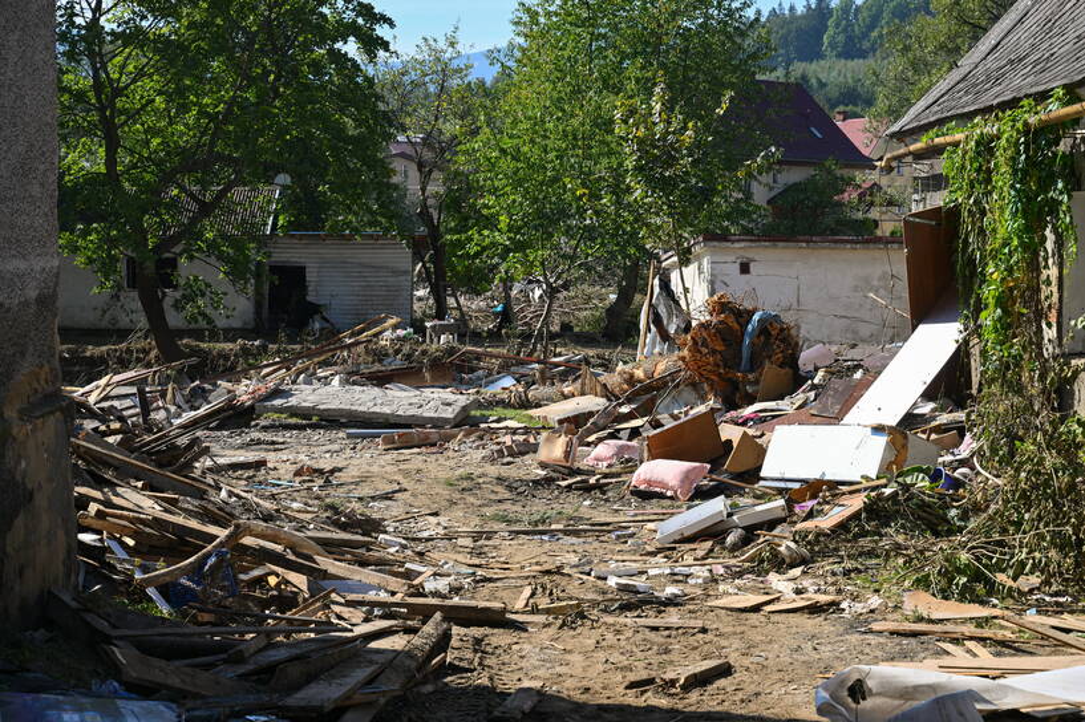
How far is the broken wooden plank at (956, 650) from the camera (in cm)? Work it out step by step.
Endpoints: (936, 645), (972, 655)
Real size ≈ 21.0 cm
Size in the image = √((972 − 936)² + (655 − 645)²) = 37 px
Focal length ≈ 1040 px
Depth = focal length × real size ÷ size in the image = 1040 × 21.0 ÷ 37 = 590.3 cm
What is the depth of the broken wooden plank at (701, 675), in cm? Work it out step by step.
Endpoints: (665, 685), (732, 664)
Real size ≈ 38.0 cm
Size in the image = √((732 − 665)² + (685 − 664)²) = 70 px
Depth = focal length × real size ÷ size in the image = 1040 × 38.0 ÷ 70 = 564.6 cm
